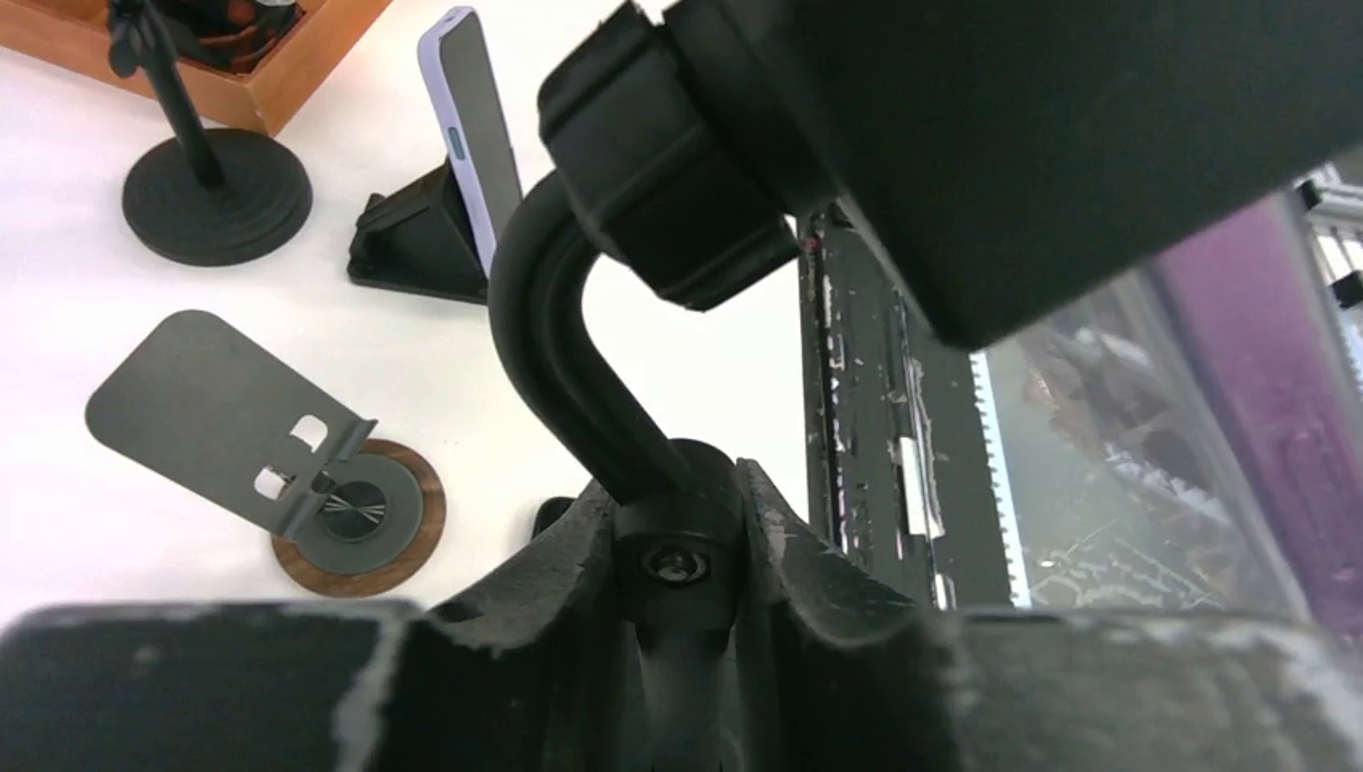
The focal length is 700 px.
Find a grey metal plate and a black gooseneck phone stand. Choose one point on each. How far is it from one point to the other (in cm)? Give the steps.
Grey metal plate: pixel (201, 406), depth ~ 30.0 cm
Black gooseneck phone stand: pixel (214, 188), depth ~ 46.1 cm
Difference in the image plane ~ 17.7 cm
Depth difference = 46.1 - 30.0 = 16.1 cm
Distance = sqrt(difference in the image plane**2 + depth difference**2) = sqrt(17.7**2 + 16.1**2) = 23.9 cm
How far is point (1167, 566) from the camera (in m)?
0.477
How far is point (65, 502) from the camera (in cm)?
37.6
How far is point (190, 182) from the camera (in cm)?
46.0
